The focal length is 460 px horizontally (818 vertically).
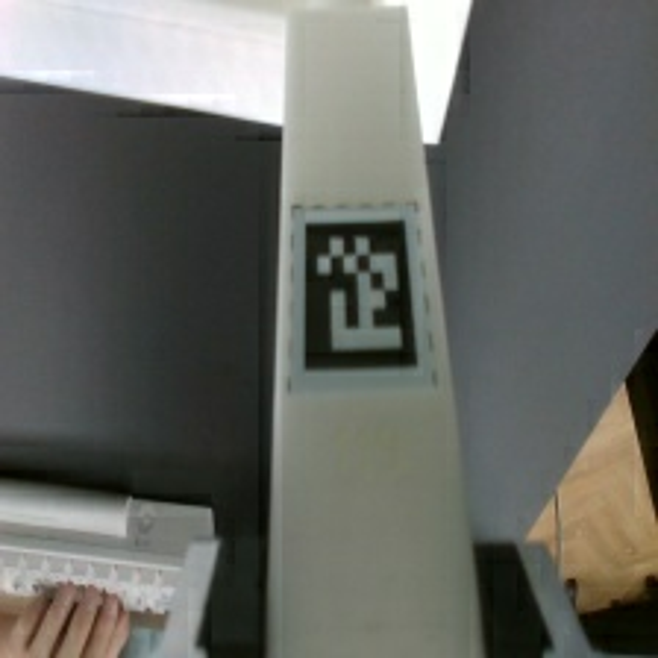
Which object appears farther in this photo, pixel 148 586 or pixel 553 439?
pixel 148 586

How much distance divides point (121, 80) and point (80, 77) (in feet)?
0.050

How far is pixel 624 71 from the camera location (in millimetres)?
201

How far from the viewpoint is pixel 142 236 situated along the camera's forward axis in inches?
10.08

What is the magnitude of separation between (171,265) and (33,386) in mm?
142

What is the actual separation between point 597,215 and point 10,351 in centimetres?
36.1

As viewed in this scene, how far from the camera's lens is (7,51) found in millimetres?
168

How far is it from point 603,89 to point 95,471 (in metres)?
0.388

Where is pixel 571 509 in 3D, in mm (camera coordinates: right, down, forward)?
(940, 414, 1844)

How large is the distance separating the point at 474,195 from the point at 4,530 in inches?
16.25

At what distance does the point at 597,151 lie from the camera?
22.1 centimetres

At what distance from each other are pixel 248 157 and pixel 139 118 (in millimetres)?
51

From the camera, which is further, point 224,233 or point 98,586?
point 98,586

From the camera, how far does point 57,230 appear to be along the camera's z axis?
0.255 metres

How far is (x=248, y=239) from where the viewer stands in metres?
0.255

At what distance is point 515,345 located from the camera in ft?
0.959

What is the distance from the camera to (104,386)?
0.327 metres

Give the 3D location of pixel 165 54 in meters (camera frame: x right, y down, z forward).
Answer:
(-0.060, -0.055, 0.168)

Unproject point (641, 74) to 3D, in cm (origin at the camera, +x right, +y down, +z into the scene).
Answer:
(13.4, -6.1, 20.1)

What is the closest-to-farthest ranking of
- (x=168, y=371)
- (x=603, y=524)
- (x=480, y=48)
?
(x=480, y=48) < (x=168, y=371) < (x=603, y=524)

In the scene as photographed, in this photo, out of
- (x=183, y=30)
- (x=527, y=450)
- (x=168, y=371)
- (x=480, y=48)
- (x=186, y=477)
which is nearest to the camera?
(x=183, y=30)

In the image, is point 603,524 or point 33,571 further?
point 603,524

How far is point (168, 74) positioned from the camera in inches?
6.75
